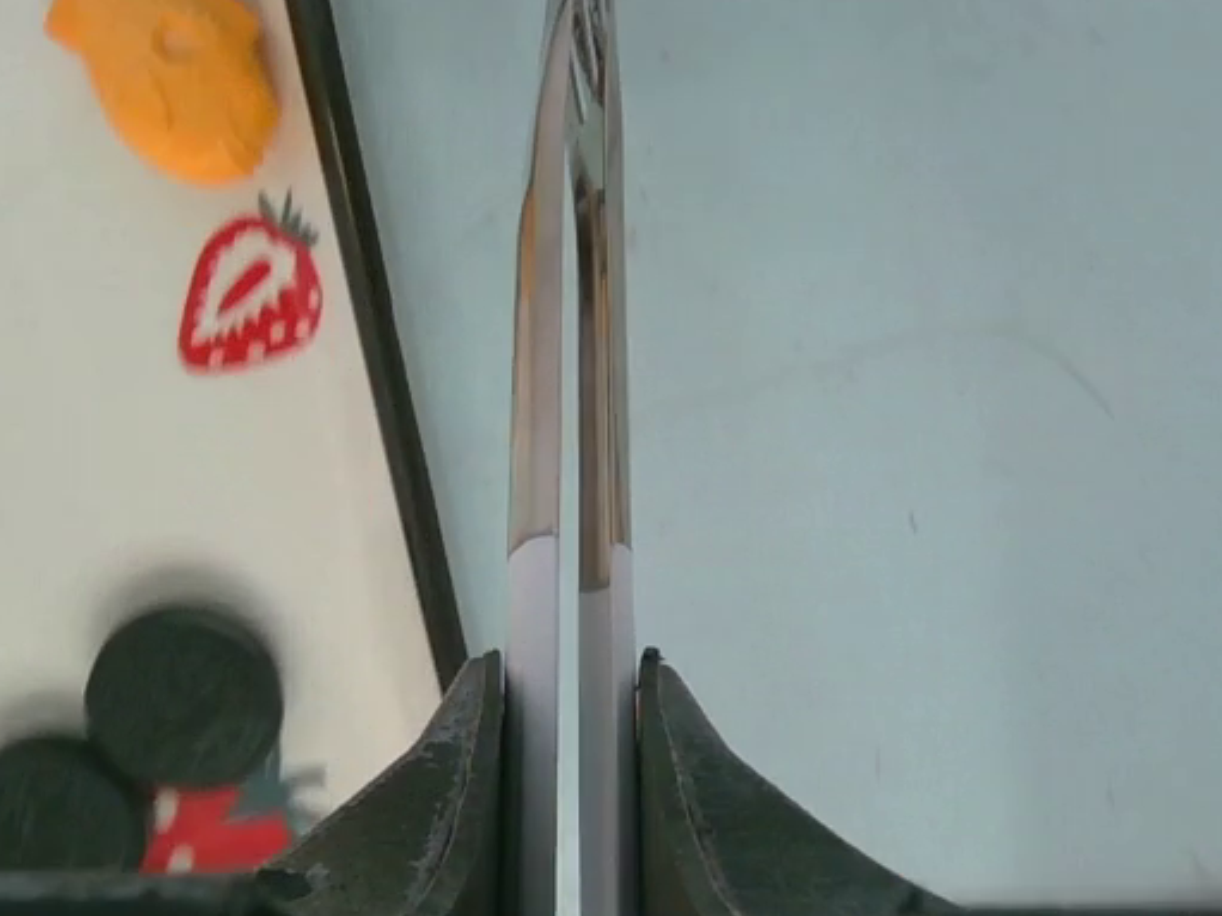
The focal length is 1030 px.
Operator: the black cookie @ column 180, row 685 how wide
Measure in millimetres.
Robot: roughly 47mm
